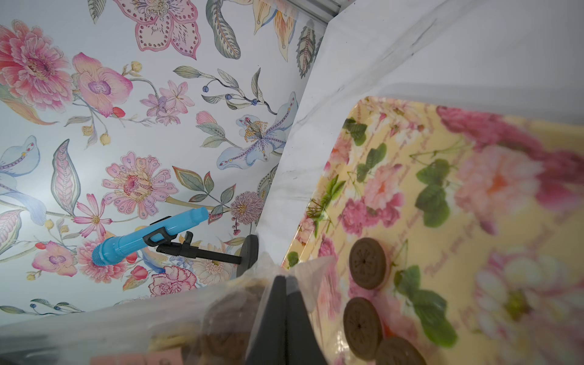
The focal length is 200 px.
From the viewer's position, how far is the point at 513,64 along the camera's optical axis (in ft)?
0.314

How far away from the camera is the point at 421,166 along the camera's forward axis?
0.403 feet

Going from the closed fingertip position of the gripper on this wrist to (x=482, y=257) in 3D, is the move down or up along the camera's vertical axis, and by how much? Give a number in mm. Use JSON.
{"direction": "up", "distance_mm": 18}

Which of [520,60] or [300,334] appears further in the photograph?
[520,60]

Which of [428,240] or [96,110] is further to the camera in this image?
[96,110]

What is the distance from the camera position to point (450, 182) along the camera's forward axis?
105 millimetres

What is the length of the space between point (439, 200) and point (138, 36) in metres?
0.514

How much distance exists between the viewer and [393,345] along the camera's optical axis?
109mm

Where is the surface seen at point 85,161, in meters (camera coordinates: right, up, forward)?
(-0.421, 0.026, 0.429)

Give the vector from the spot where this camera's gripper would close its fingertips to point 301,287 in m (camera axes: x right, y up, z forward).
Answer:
(0.007, 0.000, 0.003)

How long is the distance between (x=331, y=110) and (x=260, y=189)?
31.1 centimetres

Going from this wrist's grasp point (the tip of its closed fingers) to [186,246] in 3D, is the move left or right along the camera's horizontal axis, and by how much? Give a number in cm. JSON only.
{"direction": "left", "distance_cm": 20.2}

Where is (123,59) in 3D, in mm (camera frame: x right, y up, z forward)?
(-307, 204, 386)

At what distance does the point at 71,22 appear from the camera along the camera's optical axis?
0.355 m

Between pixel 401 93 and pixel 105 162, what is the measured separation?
55.3 centimetres

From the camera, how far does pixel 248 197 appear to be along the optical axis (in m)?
0.529

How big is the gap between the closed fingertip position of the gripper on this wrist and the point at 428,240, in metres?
0.079

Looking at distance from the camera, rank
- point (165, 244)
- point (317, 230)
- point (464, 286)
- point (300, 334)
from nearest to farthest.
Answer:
point (300, 334), point (464, 286), point (317, 230), point (165, 244)

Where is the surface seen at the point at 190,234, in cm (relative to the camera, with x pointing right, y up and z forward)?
(-19.5, -11.3, 41.9)

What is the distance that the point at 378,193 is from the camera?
0.491 feet

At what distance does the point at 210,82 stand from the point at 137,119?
16.7cm

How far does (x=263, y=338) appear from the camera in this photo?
62 mm

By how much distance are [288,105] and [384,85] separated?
0.313m

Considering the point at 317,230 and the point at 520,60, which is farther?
the point at 317,230

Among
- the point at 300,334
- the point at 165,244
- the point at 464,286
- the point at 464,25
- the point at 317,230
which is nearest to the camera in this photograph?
the point at 300,334

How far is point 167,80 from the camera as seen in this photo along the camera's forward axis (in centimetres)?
41.2

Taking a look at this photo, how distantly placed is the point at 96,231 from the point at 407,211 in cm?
63.8
